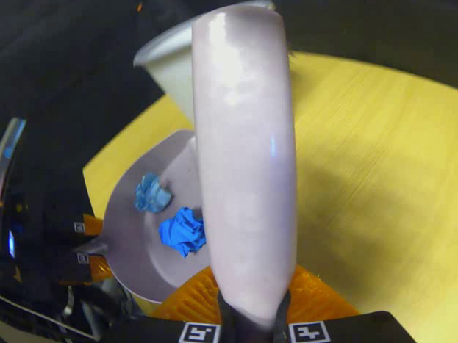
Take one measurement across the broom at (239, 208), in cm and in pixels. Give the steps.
True size ≈ 4.0 cm
Endpoints: (203, 211), (296, 204)
Size in pixels = √((296 − 203)² + (211 − 204)²) = 93 px
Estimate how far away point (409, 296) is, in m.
0.21
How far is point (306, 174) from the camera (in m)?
0.37
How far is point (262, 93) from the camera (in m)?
0.09
